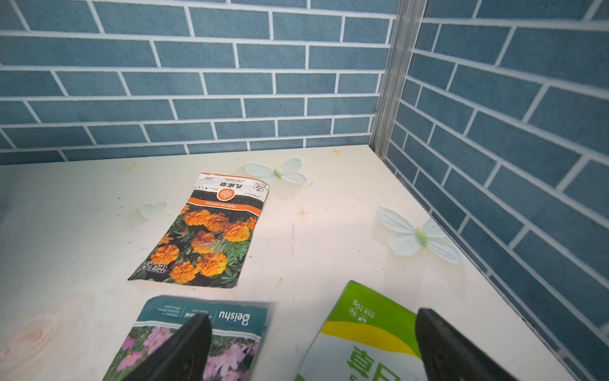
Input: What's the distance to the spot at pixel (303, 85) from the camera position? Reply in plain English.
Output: The camera is 42.4 cm from the spot at pixel (303, 85).
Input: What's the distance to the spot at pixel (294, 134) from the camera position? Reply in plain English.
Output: The camera is 48.4 cm from the spot at pixel (294, 134).
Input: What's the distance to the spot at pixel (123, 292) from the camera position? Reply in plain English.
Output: The camera is 20.9 cm from the spot at pixel (123, 292).
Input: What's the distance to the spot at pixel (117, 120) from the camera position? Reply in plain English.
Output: The camera is 39.6 cm from the spot at pixel (117, 120).
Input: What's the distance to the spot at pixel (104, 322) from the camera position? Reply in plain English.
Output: The camera is 18.9 cm from the spot at pixel (104, 322).
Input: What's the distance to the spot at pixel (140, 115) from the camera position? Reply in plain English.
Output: The camera is 39.8 cm from the spot at pixel (140, 115).
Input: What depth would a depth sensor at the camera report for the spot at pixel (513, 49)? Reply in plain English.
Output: The spot at pixel (513, 49) sits about 24.8 cm away.
